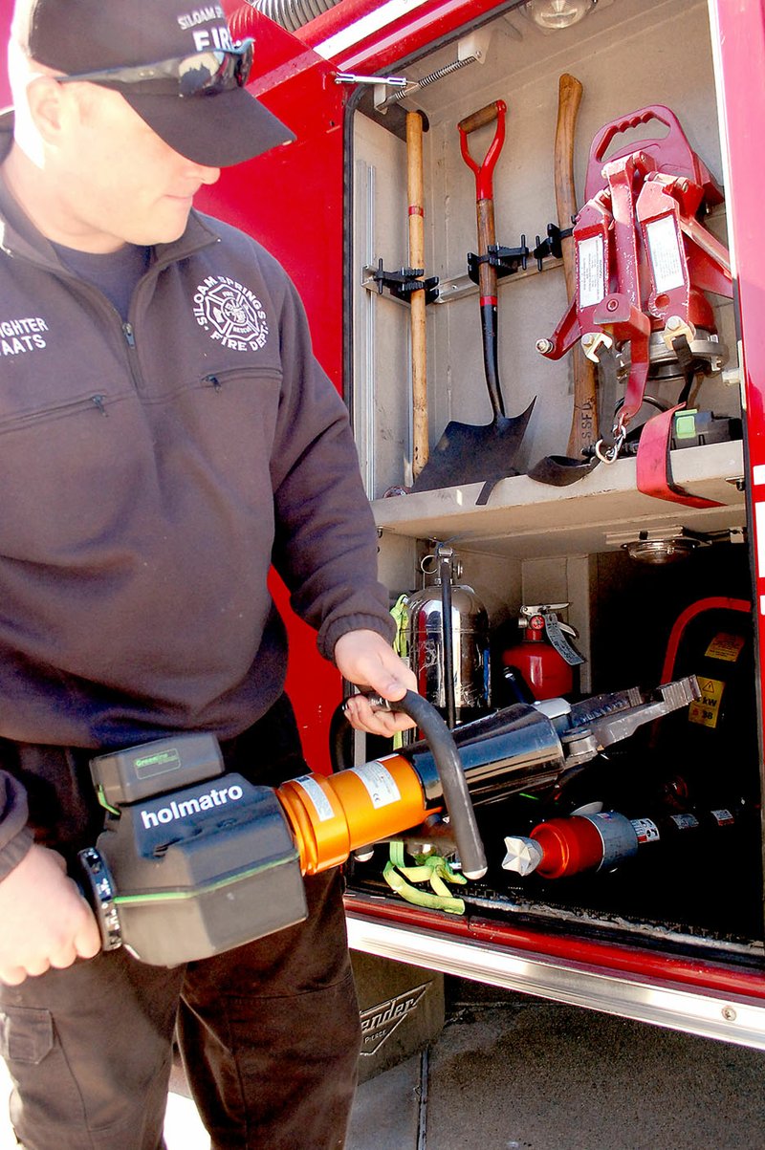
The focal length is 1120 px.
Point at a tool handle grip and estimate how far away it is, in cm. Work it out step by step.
Pixel: (568, 255)
Edge pixels: (565, 73), (579, 455)
Span in pixels = sqrt((579 - 565)^2 + (455 - 73)^2) = 382 px
Actual span: about 86.7 cm
Distance from the camera = focal length * actual span / span in pixels = 1120 * 86.7 / 382 = 254.2 cm
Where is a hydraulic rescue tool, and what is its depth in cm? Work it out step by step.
Pixel: (310, 823)
Edge pixels: (84, 883), (696, 695)
Span in pixels = sqrt((696 - 84)^2 + (883 - 695)^2) = 640 px
Actual span: about 73.0 cm
Distance from the camera = focal length * actual span / span in pixels = 1120 * 73.0 / 640 = 127.8 cm
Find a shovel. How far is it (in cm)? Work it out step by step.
Pixel: (502, 431)
Edge pixels: (477, 500), (494, 100)
Span in pixels = sqrt((494 - 477)^2 + (500 - 100)^2) = 400 px
Actual span: about 91.4 cm
Distance from the camera = focal length * actual span / span in pixels = 1120 * 91.4 / 400 = 255.9 cm
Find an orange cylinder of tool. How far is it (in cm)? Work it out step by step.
Pixel: (351, 809)
Edge pixels: (293, 832), (421, 783)
Span in pixels = sqrt((421 - 293)^2 + (832 - 783)^2) = 137 px
Actual span: about 17.0 cm
Distance from the camera = focal length * actual span / span in pixels = 1120 * 17.0 / 137 = 139.0 cm
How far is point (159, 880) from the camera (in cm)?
121.2
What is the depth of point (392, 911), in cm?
212.8
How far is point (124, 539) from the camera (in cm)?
140.7
